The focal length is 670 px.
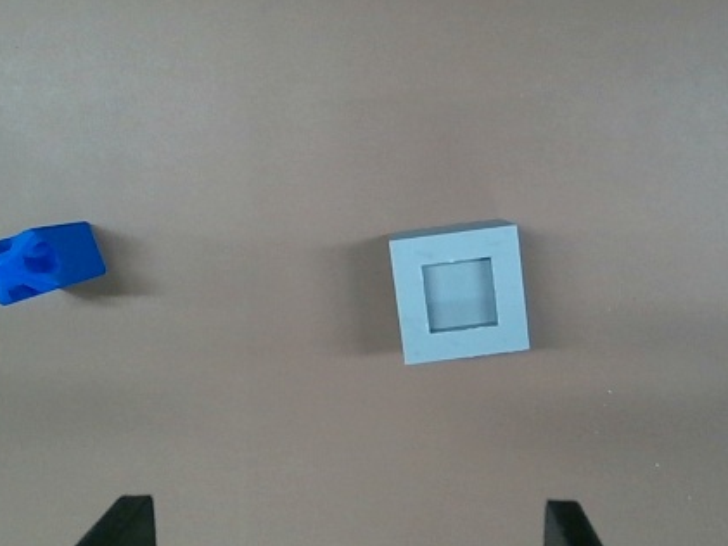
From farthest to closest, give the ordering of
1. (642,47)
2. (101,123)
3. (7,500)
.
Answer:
(7,500), (101,123), (642,47)

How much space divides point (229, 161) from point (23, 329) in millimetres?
224

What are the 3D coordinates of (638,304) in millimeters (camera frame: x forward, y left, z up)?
(537, -227, -26)

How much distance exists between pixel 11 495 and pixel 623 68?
624 mm

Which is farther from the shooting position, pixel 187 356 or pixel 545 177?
pixel 187 356

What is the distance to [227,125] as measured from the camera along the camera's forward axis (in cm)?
54.0

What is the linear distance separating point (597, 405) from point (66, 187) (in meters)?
0.47

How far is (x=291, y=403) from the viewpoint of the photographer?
56.5 cm

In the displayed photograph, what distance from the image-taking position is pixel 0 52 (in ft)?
1.78

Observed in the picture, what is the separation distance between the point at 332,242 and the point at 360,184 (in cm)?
5.3

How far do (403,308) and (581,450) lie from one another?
21.8 centimetres

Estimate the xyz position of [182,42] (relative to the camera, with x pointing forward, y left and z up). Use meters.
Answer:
(0.534, 0.143, 0.183)

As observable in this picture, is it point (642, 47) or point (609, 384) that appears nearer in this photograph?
point (642, 47)

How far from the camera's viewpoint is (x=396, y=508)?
0.57 metres

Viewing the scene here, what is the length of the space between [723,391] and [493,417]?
19.5 centimetres

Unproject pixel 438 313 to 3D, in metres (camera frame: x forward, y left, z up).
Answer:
(0.472, -0.053, -0.029)

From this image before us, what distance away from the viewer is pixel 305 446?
1.868 ft

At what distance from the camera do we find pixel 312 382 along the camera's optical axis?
22.12 inches

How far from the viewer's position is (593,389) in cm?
54.7

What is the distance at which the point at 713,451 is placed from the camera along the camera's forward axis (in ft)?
1.80

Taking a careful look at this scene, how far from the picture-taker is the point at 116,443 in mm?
578

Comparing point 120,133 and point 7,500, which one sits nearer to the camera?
point 120,133

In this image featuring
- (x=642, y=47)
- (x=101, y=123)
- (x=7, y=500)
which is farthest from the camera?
(x=7, y=500)
